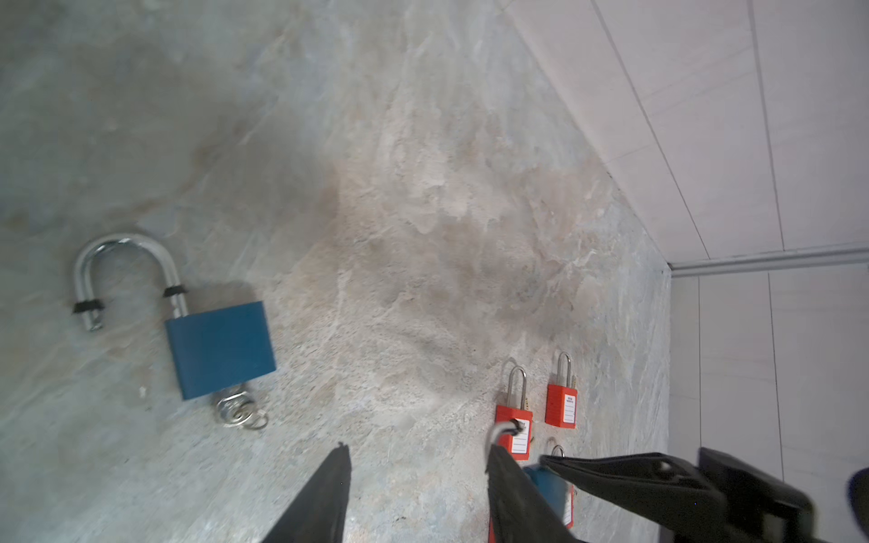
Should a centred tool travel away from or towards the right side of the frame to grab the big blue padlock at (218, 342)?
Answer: Away from.
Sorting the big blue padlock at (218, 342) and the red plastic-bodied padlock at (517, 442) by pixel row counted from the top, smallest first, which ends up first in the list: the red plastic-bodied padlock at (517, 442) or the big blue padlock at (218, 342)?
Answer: The big blue padlock.
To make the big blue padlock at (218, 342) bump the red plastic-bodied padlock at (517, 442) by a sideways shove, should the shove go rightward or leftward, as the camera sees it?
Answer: Rightward.
